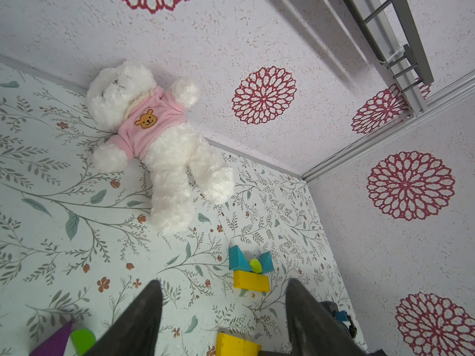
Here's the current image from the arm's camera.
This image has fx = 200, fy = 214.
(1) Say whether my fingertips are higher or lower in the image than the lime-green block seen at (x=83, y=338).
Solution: The fingertips are higher in the image.
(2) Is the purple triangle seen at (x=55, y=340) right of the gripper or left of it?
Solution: The answer is left.
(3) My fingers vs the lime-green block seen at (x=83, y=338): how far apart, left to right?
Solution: Probably 6.7 inches left.
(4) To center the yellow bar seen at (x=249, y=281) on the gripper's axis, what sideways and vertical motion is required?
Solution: To line the gripper up with the yellow bar seen at (x=249, y=281) in its own frame, it should move 1.8 inches right and 10.7 inches down.
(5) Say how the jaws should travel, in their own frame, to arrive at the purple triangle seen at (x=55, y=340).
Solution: Move the gripper 7.2 inches left, 6.1 inches down and 2.1 inches forward.
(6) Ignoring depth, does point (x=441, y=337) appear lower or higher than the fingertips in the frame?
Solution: Point (x=441, y=337) is lower in the frame.
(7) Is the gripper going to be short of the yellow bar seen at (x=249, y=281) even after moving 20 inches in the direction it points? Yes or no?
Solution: no
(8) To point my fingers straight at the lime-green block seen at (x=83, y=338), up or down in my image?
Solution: Move down in the image.
